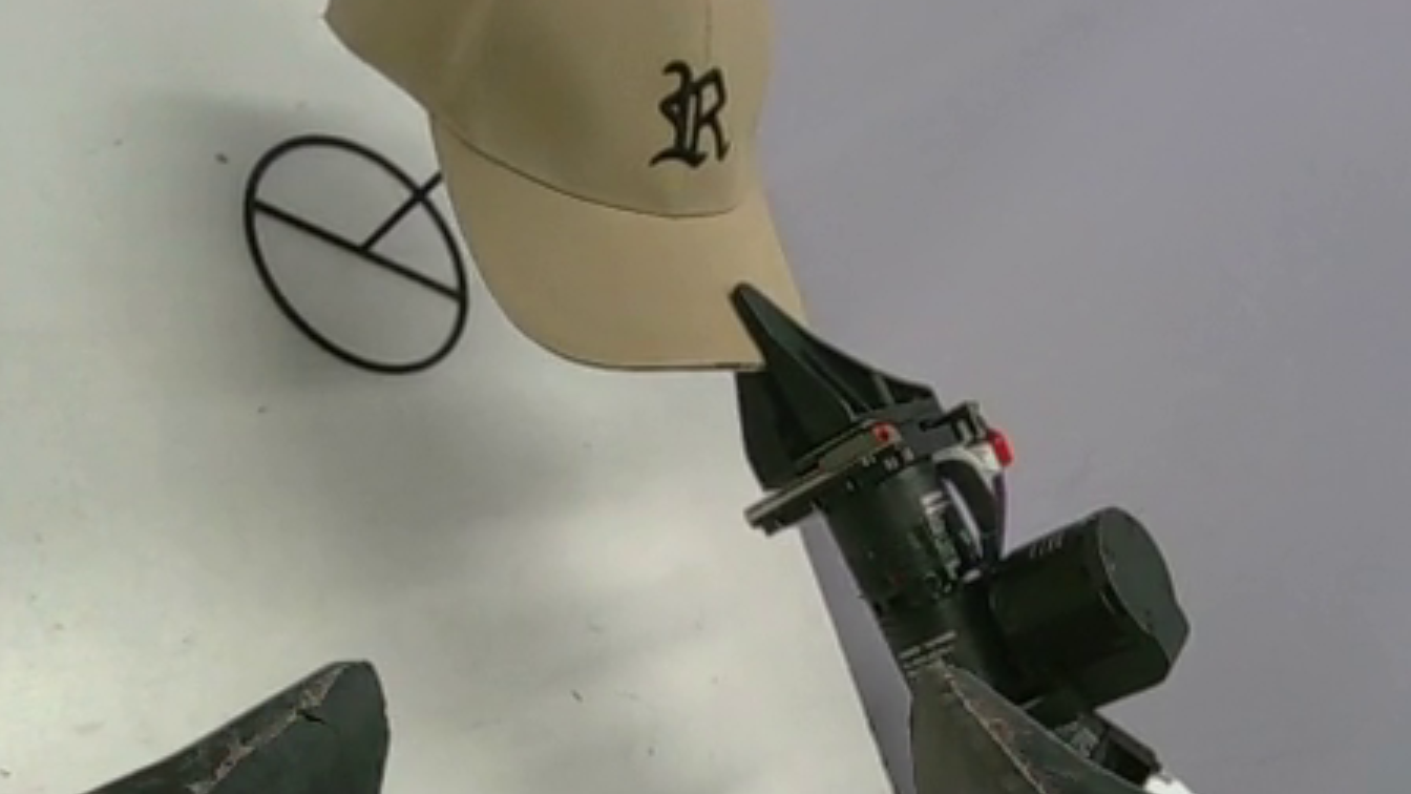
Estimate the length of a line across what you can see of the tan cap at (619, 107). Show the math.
Real size ≈ 16.2 cm
Endpoints: (458, 206), (770, 16)
Size in the image = √((770 - 458)² + (206 - 16)²) = 365 px
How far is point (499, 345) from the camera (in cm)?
76.0
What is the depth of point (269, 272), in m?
0.649
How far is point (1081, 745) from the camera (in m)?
0.523
